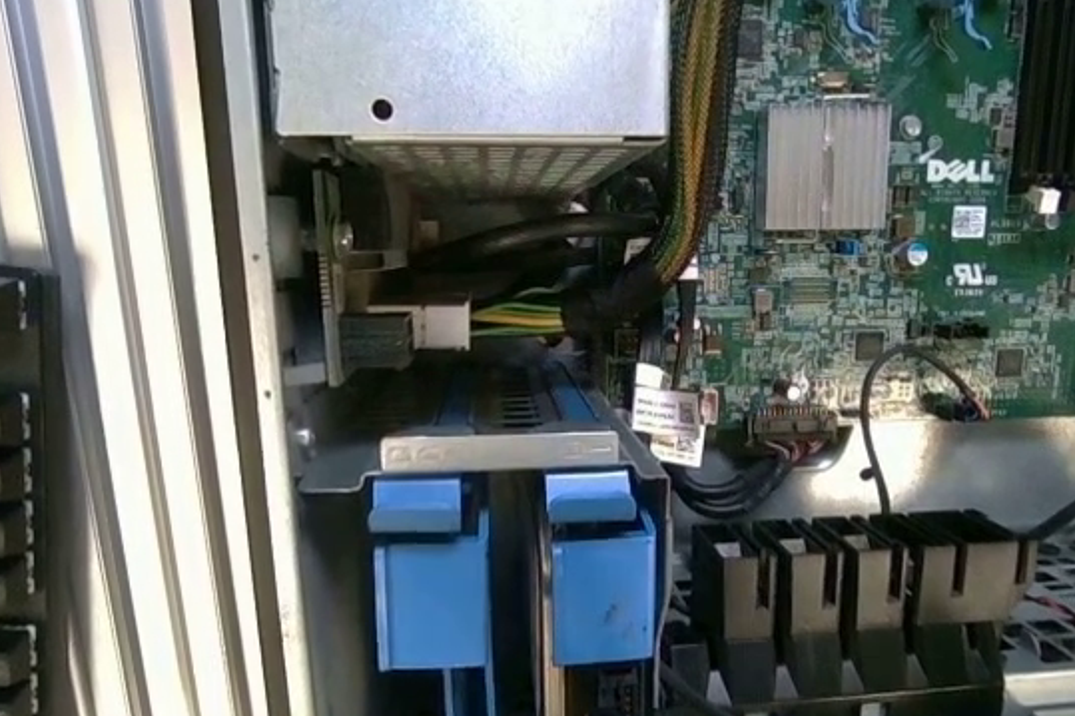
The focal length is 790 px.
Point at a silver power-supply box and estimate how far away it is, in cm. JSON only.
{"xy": [485, 68], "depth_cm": 12.1}
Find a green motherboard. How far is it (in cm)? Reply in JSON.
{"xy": [1022, 294], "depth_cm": 29.1}
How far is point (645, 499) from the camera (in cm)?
15.2
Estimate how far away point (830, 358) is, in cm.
28.8
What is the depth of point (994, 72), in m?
0.272
